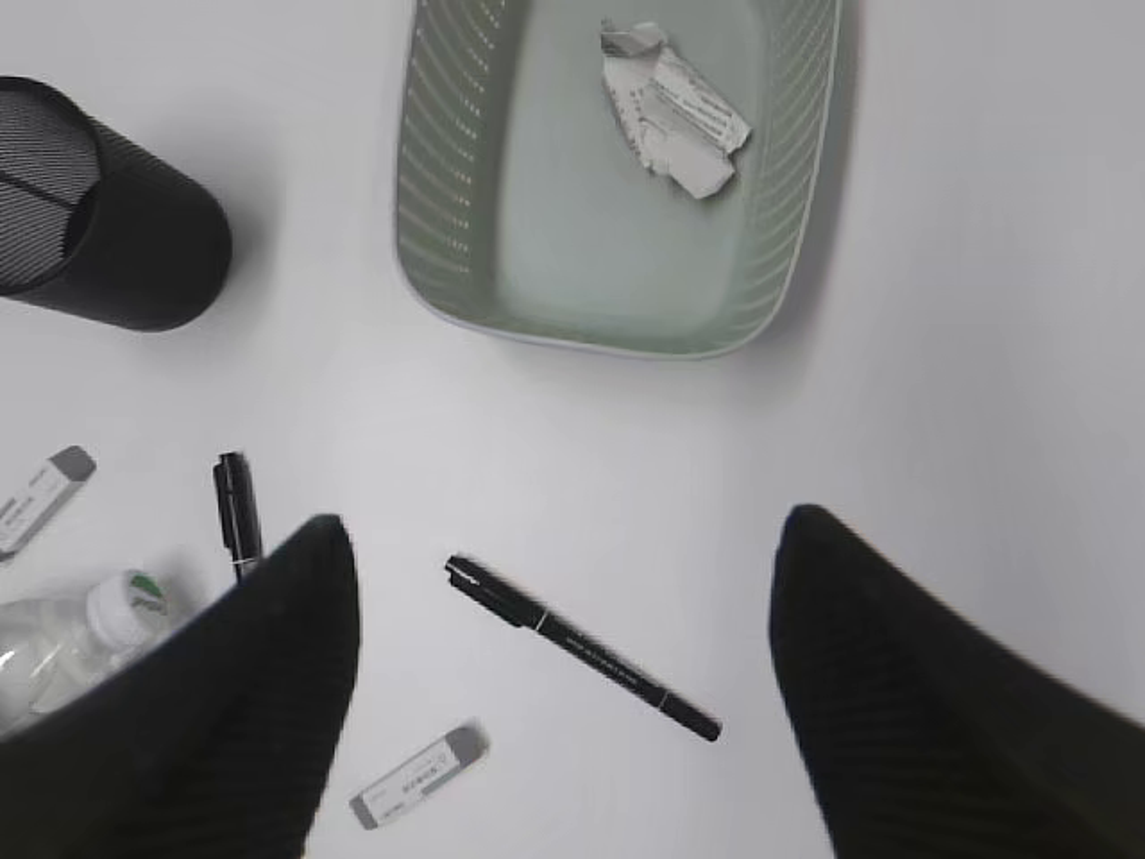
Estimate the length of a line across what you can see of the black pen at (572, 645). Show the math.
True size ~ 13.9 cm
Edge pixels: (447, 562), (714, 739)
Apparent size = sqrt((714 - 447)**2 + (739 - 562)**2) = 320 px
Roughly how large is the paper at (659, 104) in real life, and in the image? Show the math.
True size ~ 8.8 cm
Edge pixels: (601, 40), (727, 179)
Apparent size = sqrt((727 - 601)**2 + (179 - 40)**2) = 188 px
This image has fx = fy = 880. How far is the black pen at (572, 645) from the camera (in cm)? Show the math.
Depth = focal length * true size / apparent size = 880 * 13.9 / 320 = 38.2 cm
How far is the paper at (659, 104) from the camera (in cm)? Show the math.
Depth = focal length * true size / apparent size = 880 * 8.8 / 188 = 41.2 cm
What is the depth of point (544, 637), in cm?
39.3
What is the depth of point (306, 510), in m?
0.404
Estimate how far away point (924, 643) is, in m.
0.085
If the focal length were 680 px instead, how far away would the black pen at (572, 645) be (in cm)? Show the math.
Depth = focal length * true size / apparent size = 680 * 13.9 / 320 = 29.5 cm
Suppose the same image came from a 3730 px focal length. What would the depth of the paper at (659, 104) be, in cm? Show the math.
Depth = focal length * true size / apparent size = 3730 * 8.8 / 188 = 174.6 cm
